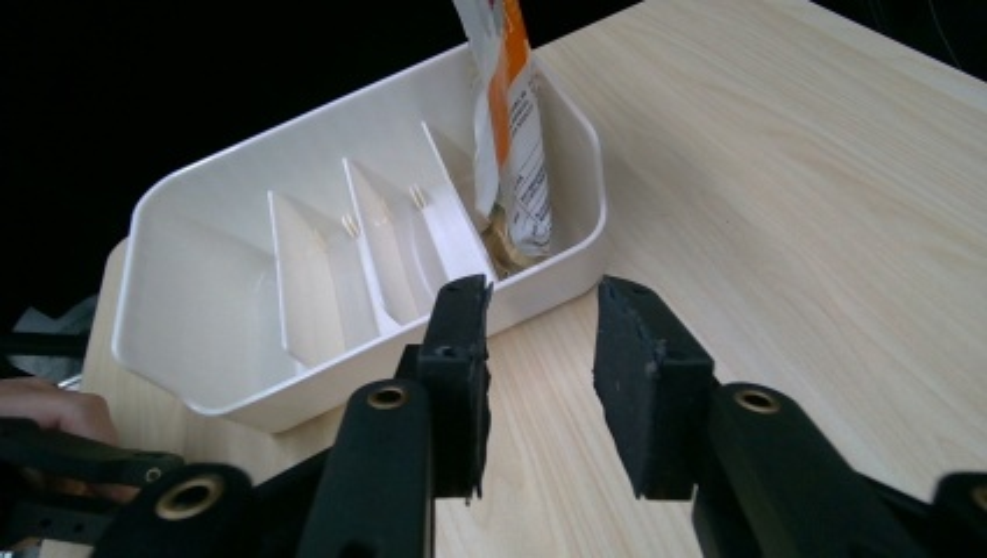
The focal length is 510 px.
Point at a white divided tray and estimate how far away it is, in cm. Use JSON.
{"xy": [303, 238], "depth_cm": 32.1}
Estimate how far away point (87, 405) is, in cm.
20.7
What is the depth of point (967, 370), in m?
0.211
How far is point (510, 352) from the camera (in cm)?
27.4
